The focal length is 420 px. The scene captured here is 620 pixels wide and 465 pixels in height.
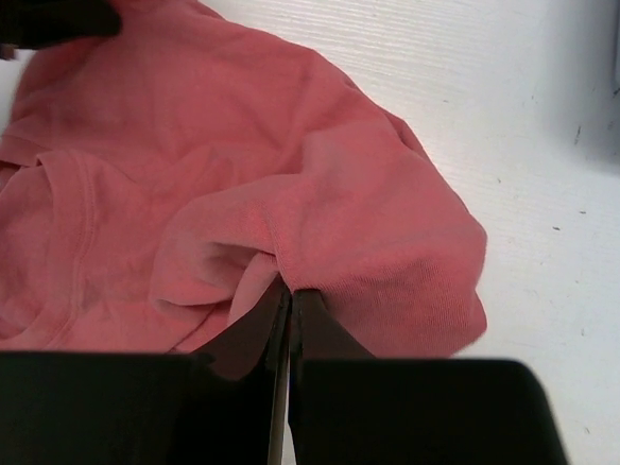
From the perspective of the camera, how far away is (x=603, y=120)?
11.56 inches

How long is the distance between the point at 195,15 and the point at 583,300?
1.096 feet

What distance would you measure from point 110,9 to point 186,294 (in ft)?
0.676

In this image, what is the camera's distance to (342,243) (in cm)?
14.6

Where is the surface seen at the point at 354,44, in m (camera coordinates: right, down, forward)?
(0.032, -0.138, 0.305)

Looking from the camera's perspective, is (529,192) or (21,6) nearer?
(21,6)

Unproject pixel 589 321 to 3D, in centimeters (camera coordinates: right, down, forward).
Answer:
(19.4, 6.2, 28.4)

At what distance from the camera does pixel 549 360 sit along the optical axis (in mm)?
283

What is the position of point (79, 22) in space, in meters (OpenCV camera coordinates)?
(-0.146, -0.133, 0.263)

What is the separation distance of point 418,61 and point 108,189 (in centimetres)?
23.5

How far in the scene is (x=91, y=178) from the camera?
273 millimetres

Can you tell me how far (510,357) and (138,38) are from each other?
1.123ft

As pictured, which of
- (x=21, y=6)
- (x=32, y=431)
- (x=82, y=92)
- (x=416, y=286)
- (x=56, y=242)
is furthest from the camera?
(x=82, y=92)

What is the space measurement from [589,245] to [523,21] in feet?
0.553

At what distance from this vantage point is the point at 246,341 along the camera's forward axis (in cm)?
8.5

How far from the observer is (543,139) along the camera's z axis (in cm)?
29.4

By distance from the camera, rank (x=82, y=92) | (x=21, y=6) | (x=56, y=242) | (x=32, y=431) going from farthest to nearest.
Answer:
(x=82, y=92)
(x=56, y=242)
(x=21, y=6)
(x=32, y=431)

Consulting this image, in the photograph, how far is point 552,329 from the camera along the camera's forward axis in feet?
0.932

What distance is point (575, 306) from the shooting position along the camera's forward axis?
28.5 cm

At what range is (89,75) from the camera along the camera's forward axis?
0.292 m

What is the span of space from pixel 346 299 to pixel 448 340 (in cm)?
4.2

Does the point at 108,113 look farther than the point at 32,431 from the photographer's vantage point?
Yes

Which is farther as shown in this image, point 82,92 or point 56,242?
point 82,92
